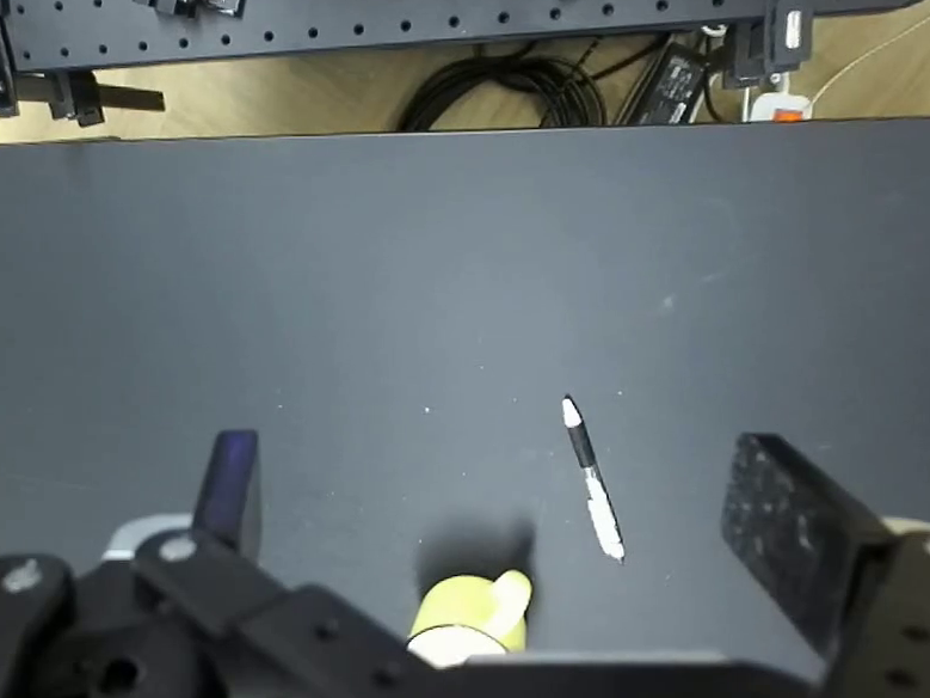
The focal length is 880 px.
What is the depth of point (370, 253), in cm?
65.8
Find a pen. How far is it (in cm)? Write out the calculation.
Position in the image: (603, 520)
Endpoints: (564, 397), (616, 560)
Apparent span = √((616 - 564)² + (560 - 397)²) = 171 px
True span ≈ 13.6 cm
Depth = focal length · true span / apparent span = 880 · 13.6 / 171 = 70.0 cm
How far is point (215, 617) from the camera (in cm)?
9.9
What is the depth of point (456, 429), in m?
0.680
